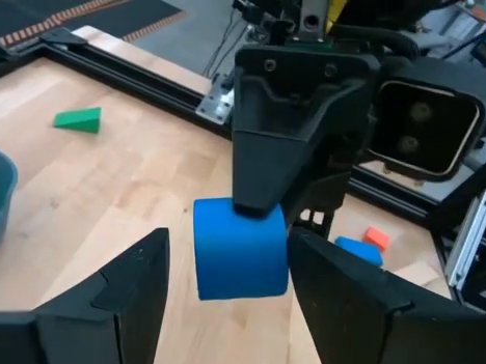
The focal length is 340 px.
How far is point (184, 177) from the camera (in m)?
0.464
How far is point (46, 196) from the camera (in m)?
0.373
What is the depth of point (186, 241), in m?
0.389
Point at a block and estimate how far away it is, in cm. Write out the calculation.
Position in the image: (79, 119)
Opposite edges: (54, 120), (100, 120)
Size in the image = 100 - 54 = 46 px
Physical size ≈ 6.2 cm
Depth = focal length · physical size / size in the image = 340 · 6.2 / 46 = 45.8 cm
